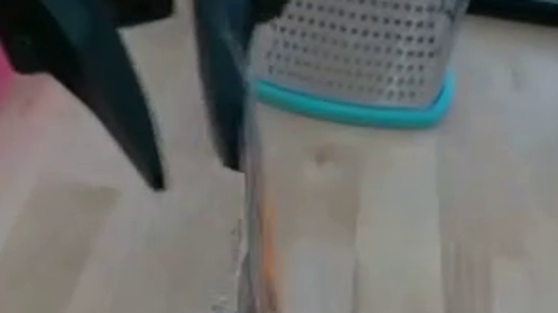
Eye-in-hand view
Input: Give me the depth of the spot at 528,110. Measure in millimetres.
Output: 480 millimetres, roughly.
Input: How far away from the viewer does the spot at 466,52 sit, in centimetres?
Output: Around 53.0 centimetres.
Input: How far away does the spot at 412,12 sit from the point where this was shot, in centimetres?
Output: 41.0 centimetres, roughly.
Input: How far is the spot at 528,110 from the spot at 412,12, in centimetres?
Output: Roughly 13.1 centimetres in a straight line.
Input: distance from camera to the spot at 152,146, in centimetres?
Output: 13.8 centimetres from the camera.
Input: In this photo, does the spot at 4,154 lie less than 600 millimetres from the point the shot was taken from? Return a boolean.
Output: true
